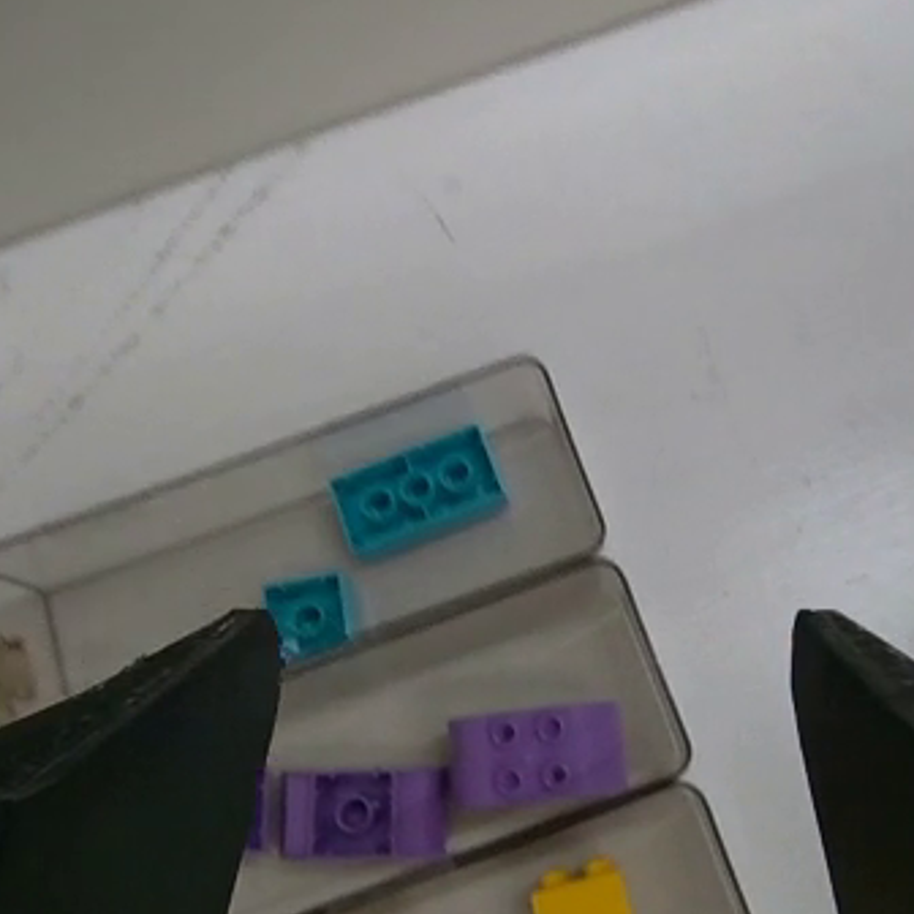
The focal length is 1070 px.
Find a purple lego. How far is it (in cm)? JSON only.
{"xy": [556, 752], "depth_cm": 36.7}
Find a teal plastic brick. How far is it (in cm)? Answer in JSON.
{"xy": [412, 499], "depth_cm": 41.9}
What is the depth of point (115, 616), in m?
0.431
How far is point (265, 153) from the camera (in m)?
0.480
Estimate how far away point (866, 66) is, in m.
0.474
